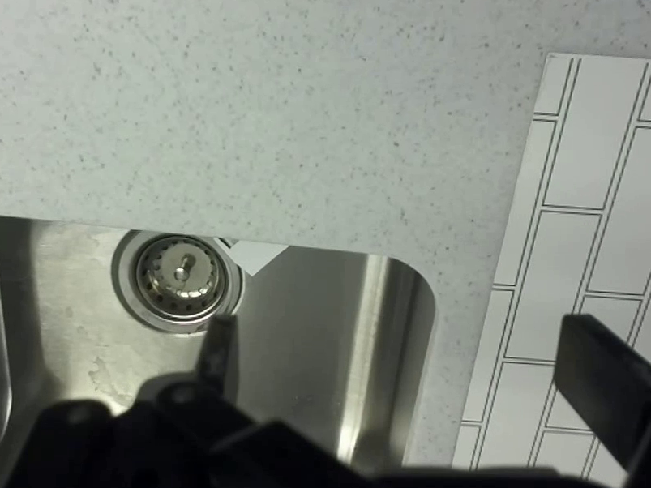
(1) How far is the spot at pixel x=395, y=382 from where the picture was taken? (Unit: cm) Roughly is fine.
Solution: Around 53 centimeters.
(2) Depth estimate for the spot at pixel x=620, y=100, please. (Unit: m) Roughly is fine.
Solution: I'd estimate 0.32 meters.
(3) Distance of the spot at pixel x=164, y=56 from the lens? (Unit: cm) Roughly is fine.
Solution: That's 31 centimeters.
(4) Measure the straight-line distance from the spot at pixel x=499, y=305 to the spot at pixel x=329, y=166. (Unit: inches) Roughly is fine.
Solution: That's roughly 5 inches.
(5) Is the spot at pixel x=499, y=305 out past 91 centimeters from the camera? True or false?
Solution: False.
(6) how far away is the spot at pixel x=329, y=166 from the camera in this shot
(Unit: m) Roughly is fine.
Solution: Estimated at 0.33 meters.
